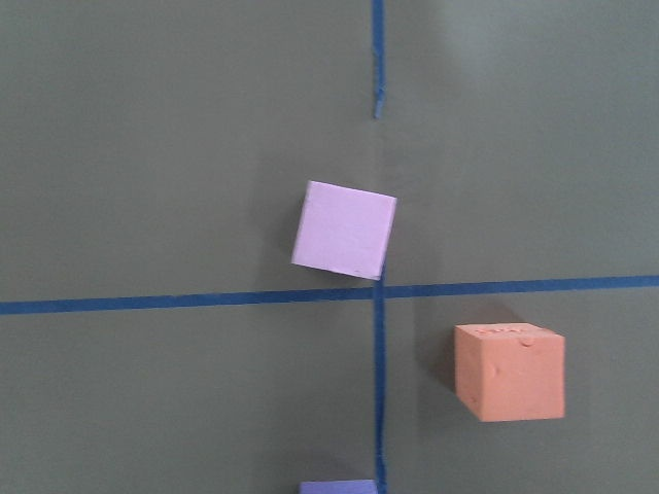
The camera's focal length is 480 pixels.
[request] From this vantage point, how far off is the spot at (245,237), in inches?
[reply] Approximately 15.8 in.
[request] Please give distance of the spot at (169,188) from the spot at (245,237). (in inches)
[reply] Approximately 2.9 in.
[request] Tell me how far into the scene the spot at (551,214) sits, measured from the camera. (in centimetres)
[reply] Approximately 41.7 cm.
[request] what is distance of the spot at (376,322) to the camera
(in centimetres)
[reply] Approximately 40.7 cm.
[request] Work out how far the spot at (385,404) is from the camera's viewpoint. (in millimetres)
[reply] Approximately 406 mm.
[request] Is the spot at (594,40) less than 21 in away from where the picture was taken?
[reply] Yes.
